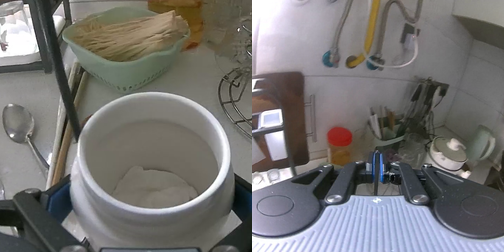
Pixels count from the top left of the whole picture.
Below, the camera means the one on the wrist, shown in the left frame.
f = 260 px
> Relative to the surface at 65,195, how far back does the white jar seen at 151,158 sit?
0.035 m.
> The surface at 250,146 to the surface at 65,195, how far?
0.221 m.
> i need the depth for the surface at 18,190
0.236 m.
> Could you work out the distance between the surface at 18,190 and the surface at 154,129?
0.172 m.
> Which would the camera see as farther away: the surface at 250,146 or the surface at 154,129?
The surface at 250,146.
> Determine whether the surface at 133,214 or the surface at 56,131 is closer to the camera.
The surface at 133,214.
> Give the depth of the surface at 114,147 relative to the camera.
0.129 m.
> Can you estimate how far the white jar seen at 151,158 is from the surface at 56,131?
0.165 m.
